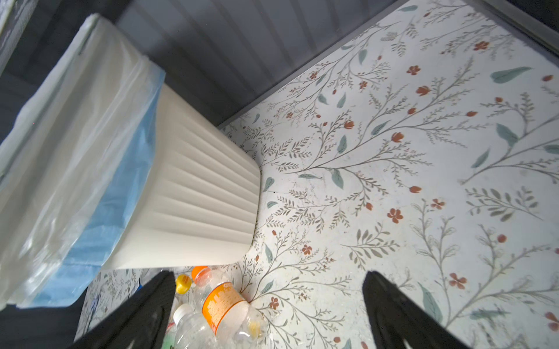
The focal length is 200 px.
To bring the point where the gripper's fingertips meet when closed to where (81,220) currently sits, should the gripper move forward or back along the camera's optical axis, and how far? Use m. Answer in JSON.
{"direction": "forward", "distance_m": 0.053}

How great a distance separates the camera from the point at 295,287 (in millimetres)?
286

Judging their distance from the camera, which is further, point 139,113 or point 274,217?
point 274,217

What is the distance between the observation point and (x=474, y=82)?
25.1 centimetres

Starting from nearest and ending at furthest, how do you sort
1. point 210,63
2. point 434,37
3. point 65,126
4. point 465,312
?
point 65,126, point 465,312, point 434,37, point 210,63

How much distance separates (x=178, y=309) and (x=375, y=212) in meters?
0.354

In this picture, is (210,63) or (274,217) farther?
(210,63)

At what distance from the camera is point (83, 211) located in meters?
0.148

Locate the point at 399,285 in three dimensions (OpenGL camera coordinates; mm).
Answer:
(149, -124, -224)

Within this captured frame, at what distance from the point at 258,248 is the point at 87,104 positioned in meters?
0.285

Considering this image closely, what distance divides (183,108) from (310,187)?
21.8 centimetres

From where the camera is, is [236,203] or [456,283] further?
[236,203]

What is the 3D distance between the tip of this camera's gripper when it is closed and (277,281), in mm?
237

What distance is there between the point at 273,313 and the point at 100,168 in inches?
10.99

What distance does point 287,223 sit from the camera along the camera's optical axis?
32.7 centimetres

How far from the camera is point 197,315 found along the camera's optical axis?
0.322m

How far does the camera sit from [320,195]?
0.312 meters

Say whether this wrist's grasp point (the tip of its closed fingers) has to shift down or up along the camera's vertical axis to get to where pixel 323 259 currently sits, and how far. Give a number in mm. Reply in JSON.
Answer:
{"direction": "down", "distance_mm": 69}

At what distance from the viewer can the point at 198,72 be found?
43.9 centimetres

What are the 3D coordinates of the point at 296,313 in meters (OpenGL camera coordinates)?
(0.037, -0.187, -0.273)

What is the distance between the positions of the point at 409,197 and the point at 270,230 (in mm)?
210

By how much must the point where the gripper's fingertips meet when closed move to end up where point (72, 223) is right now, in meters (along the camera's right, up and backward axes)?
(-0.144, 0.014, -0.050)

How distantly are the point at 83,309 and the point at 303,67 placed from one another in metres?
0.900

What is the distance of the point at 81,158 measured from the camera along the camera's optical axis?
14.7 cm

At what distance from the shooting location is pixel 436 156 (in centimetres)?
24.6

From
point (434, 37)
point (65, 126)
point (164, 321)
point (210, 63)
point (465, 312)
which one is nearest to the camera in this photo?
point (164, 321)

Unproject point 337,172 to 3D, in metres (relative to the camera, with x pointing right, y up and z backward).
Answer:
(0.107, -0.003, -0.310)
